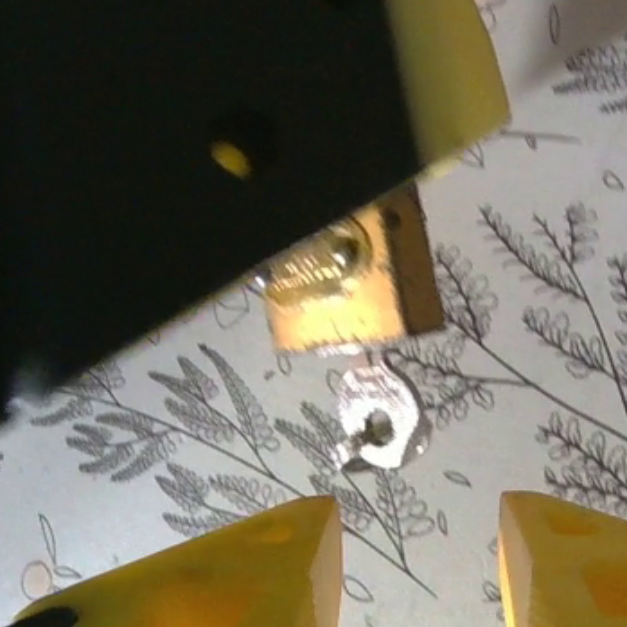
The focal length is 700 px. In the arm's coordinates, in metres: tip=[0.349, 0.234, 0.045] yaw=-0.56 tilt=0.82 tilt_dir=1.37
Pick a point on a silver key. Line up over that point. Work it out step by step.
Silver key: at (383, 423)
Where the gripper would land: (481, 520)
Error right in the image ≈ -0.018 m
Error up in the image ≈ 0.018 m
Image right, in the arm's axes = (cos(yaw), sin(yaw)) = (cos(-0.56), sin(-0.56)) = (0.847, -0.531)
Image up, in the arm's axes = (-sin(yaw), cos(yaw)) = (0.531, 0.847)
Move = error right × image right + error up × image up = -0.018 × (0.847, -0.531) + 0.018 × (0.531, 0.847) = (-0.006, 0.025) m
New position = tip + move = (0.349, 0.234) + (-0.006, 0.025) = (0.343, 0.259) m
Distance to move = √((-0.006)² + 0.025²) = 0.026 m
Already lined up (within 0.02 m)? 0.026 ≥ 0.02, so no
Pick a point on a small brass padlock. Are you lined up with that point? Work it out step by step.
Small brass padlock: at (336, 304)
Where the gripper would land: (481, 520)
Error right in the image ≈ -0.006 m
Error up in the image ≈ 0.029 m
Image right, in the arm's axes = (cos(yaw), sin(yaw)) = (cos(-0.56), sin(-0.56)) = (0.847, -0.531)
Image up, in the arm's axes = (-sin(yaw), cos(yaw)) = (0.531, 0.847)
Move = error right × image right + error up × image up = -0.006 × (0.847, -0.531) + 0.029 × (0.531, 0.847) = (0.010, 0.028) m
New position = tip + move = (0.349, 0.234) + (0.010, 0.028) = (0.359, 0.262) m
Distance to move = √(0.010² + 0.028²) = 0.030 m
Lined up (within 0.02 m)? 0.030 ≥ 0.02, so no
